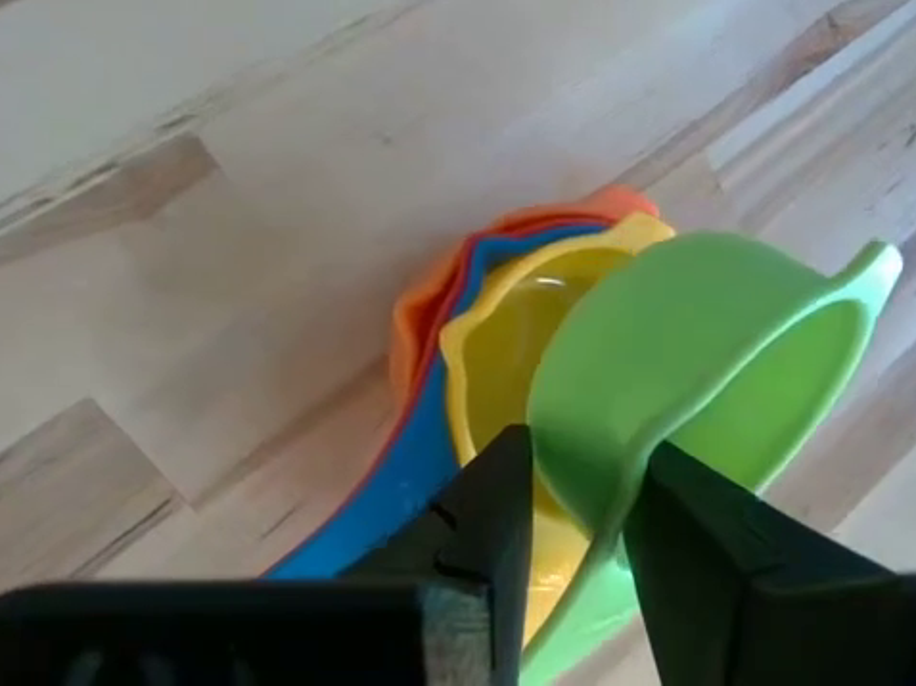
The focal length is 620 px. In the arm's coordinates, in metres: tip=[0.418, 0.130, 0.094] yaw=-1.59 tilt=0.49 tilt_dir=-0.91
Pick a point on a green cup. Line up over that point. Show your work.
Green cup: at (704, 353)
Going straight down, the gripper lands at: (581, 448)
Error right in the image: about 0.011 m
Error up in the image: about 0.017 m
Image right, in the arm's axes = (cos(yaw), sin(yaw)) = (cos(-1.59), sin(-1.59)) = (-0.019, -1.000)
Image up, in the arm's axes = (-sin(yaw), cos(yaw)) = (1.000, -0.019)
Move = error right * image right + error up * image up = 0.011 * (-0.019, -1.000) + 0.017 * (1.000, -0.019) = (0.017, -0.011) m
Target = tip + move = (0.418, 0.130) + (0.017, -0.011) = (0.435, 0.119) m
Distance to move = sqrt(0.017^2 + (-0.011)^2) = 0.02025 m
Already lined up (within 0.02 m)? 0.02025 >= 0.02, so no
